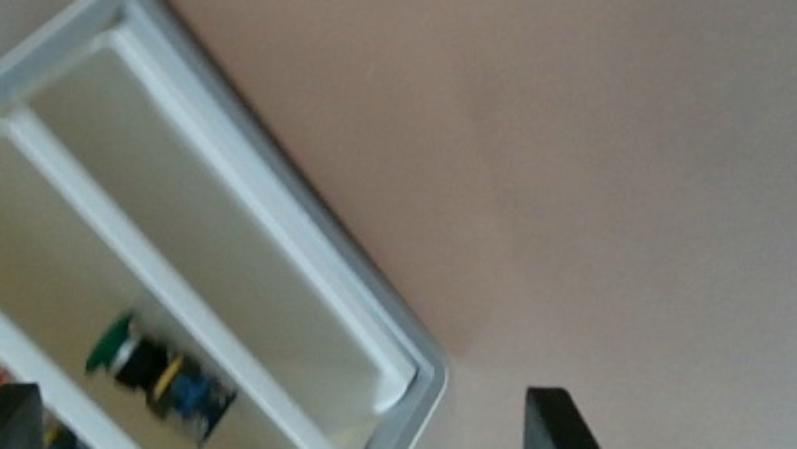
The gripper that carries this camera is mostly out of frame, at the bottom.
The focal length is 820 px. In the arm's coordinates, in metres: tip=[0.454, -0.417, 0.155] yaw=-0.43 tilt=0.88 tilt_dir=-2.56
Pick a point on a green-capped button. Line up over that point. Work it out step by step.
Green-capped button: at (159, 372)
Where the gripper would land: (573, 8)
Offset right in the picture ≈ -0.149 m
Offset up in the picture ≈ -0.244 m
Picture right, in the arm's axes = (cos(yaw), sin(yaw)) = (cos(-0.43), sin(-0.43)) = (0.909, -0.417)
Picture up, in the arm's axes = (-sin(yaw), cos(yaw)) = (0.417, 0.909)
Move = offset right × picture right + offset up × picture up = -0.149 × (0.909, -0.417) + (-0.244) × (0.417, 0.909) = (-0.237, -0.160) m
Target = tip + move = (0.454, -0.417) + (-0.237, -0.160) = (0.217, -0.577) m
Length of the move = √((-0.237)² + (-0.160)²) = 0.286 m
Already lined up (within 0.02 m)? 0.286 ≥ 0.02, so no
